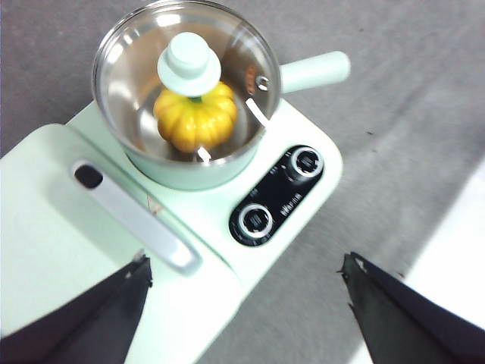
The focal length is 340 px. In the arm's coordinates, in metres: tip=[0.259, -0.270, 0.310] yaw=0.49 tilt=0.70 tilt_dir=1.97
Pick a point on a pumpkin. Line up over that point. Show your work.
Pumpkin: pixel (195, 117)
Going straight down, the gripper lands at: (233, 287)
Error right in the image ≈ -0.038 m
Error up in the image ≈ 0.150 m
Image right, in the arm's axes = (cos(yaw), sin(yaw)) = (cos(0.49), sin(0.49)) = (0.882, 0.471)
Image up, in the arm's axes = (-sin(yaw), cos(yaw)) = (-0.471, 0.882)
Move = error right × image right + error up × image up = -0.038 × (0.882, 0.471) + 0.150 × (-0.471, 0.882) = (-0.104, 0.114) m
Target = tip + move = (0.259, -0.270) + (-0.104, 0.114) = (0.155, -0.156) m
Length of the move = √((-0.104)² + 0.114²) = 0.154 m
Lined up to begin with (within 0.02 m)? 0.154 ≥ 0.02, so no
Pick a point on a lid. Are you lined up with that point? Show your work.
Lid: pixel (187, 72)
Going straight down, the gripper lands at: (233, 287)
Error right in the image ≈ -0.039 m
Error up in the image ≈ 0.151 m
Image right, in the arm's axes = (cos(yaw), sin(yaw)) = (cos(0.49), sin(0.49)) = (0.882, 0.471)
Image up, in the arm's axes = (-sin(yaw), cos(yaw)) = (-0.471, 0.882)
Move = error right × image right + error up × image up = -0.039 × (0.882, 0.471) + 0.151 × (-0.471, 0.882) = (-0.106, 0.115) m
Target = tip + move = (0.259, -0.270) + (-0.106, 0.115) = (0.153, -0.155) m
Length of the move = √((-0.106)² + 0.115²) = 0.156 m
Lined up (within 0.02 m)? 0.156 ≥ 0.02, so no
